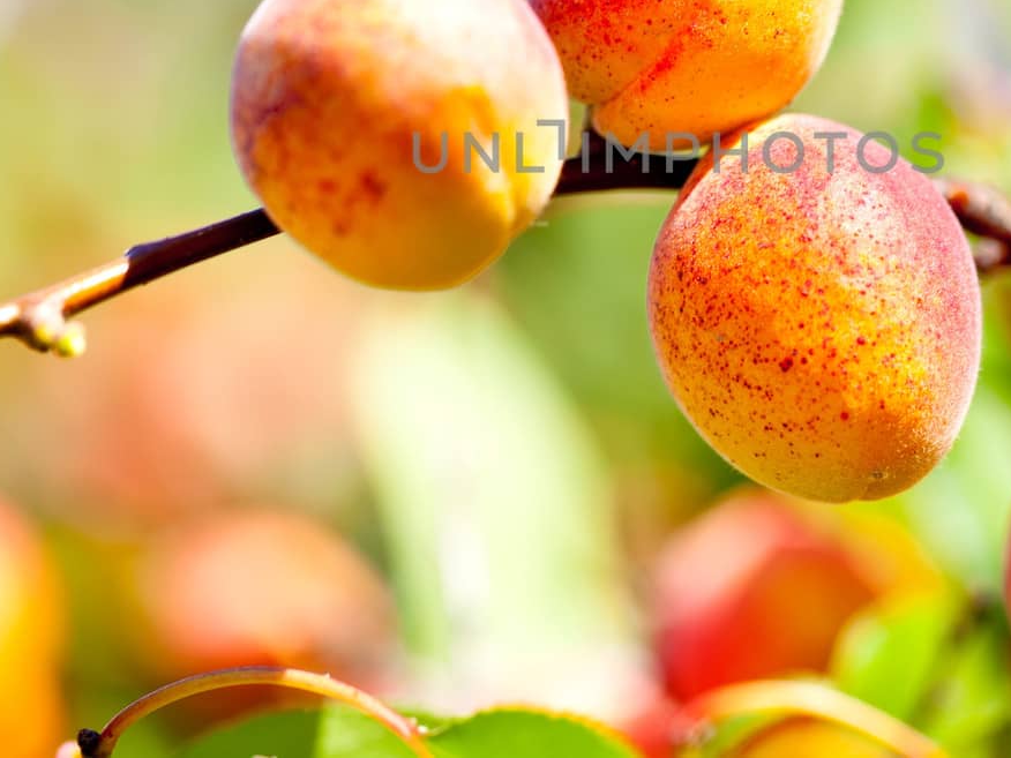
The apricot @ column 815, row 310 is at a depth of 282 millimeters.
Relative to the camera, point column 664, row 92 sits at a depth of 293 millimeters.
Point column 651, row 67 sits 292 millimeters from the camera.
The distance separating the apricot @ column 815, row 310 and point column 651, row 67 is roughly 37 millimeters.
